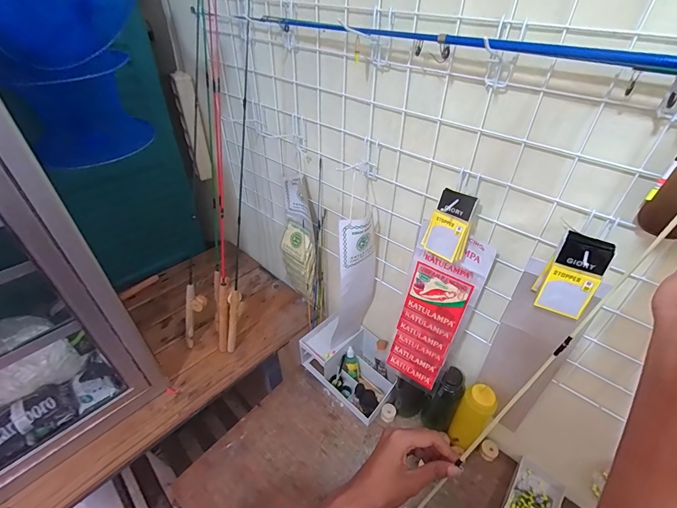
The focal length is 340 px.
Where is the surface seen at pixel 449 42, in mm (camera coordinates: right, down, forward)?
(123, -234, 367)

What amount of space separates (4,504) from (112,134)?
695 millimetres

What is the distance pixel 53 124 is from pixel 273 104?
38.5 cm

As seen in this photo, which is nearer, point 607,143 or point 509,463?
point 607,143

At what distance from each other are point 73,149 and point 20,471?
23.01 inches

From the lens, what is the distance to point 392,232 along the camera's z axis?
2.105ft

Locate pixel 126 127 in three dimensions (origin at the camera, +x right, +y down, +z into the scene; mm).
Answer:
(-468, -279, 752)

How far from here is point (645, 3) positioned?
0.29 m

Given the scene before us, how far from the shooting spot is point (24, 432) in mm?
596

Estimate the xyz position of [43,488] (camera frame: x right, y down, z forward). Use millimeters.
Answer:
(-509, 404, 604)

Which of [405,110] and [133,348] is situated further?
[133,348]

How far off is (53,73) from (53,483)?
68.4cm

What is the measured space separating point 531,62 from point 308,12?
1.178 ft

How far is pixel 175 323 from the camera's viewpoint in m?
0.88

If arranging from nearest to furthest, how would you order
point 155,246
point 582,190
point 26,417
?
point 582,190 → point 26,417 → point 155,246

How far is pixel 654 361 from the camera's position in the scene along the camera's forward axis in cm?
20.4

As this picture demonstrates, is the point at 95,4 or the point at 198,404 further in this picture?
the point at 198,404

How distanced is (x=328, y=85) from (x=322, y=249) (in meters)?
0.35

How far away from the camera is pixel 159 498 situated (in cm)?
91.5

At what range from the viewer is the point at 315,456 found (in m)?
0.72

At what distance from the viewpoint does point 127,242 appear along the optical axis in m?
0.94

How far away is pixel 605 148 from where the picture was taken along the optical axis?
36.4 cm

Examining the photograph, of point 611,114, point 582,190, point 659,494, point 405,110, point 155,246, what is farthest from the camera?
point 155,246
